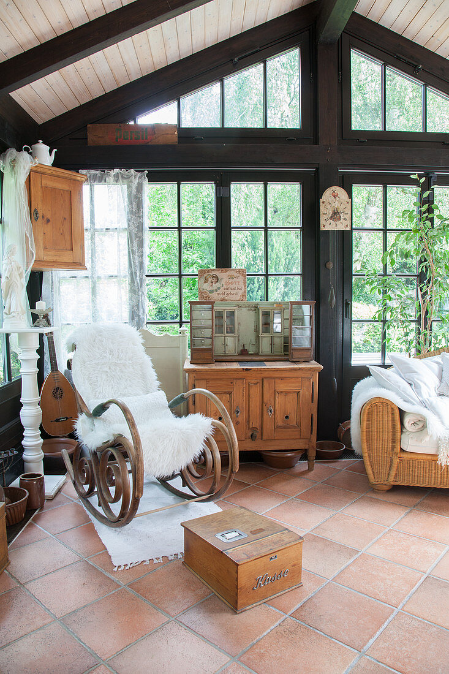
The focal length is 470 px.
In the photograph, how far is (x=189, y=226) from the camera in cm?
389

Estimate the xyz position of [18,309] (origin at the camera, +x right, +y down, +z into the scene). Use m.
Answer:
(-1.29, -0.17, 2.95)

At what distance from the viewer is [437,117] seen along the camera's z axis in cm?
404

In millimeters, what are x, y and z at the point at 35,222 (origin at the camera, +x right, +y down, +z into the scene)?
(-1259, -767, 3146)

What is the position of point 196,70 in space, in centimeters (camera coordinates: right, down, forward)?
(-22, -211, 375)

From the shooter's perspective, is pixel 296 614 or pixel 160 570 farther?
pixel 160 570

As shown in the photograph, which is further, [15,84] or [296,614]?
[15,84]

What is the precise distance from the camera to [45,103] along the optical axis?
344 cm

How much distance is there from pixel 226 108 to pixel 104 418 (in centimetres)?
269

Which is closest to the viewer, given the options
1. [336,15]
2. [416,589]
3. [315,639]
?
[315,639]

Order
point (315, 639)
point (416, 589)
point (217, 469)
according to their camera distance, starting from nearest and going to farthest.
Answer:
point (315, 639)
point (416, 589)
point (217, 469)

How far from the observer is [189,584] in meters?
2.11

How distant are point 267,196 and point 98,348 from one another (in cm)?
193

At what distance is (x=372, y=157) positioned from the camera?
392 centimetres

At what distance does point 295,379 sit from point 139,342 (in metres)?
1.15

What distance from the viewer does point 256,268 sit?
3.95 meters

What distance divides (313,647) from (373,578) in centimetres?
56

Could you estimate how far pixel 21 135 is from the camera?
3.39 metres

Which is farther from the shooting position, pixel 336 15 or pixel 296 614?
pixel 336 15

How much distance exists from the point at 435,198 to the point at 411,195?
0.24 m

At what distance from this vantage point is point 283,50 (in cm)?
388

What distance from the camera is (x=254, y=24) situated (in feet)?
12.3

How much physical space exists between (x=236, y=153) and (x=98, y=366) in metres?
2.06
